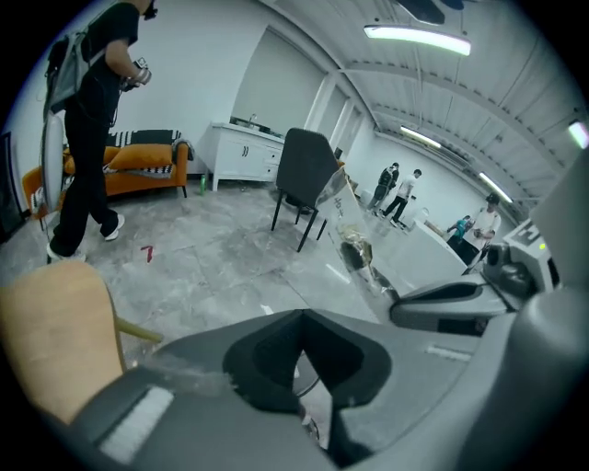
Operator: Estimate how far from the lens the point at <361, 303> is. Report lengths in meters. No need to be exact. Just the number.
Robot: 0.9
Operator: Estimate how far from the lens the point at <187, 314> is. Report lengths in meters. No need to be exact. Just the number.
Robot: 0.5
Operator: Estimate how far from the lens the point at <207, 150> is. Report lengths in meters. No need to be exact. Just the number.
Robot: 1.4
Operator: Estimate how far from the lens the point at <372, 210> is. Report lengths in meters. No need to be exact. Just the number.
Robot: 3.7
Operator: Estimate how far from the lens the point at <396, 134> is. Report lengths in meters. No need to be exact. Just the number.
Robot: 3.4
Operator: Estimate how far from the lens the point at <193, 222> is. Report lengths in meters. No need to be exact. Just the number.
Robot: 0.9
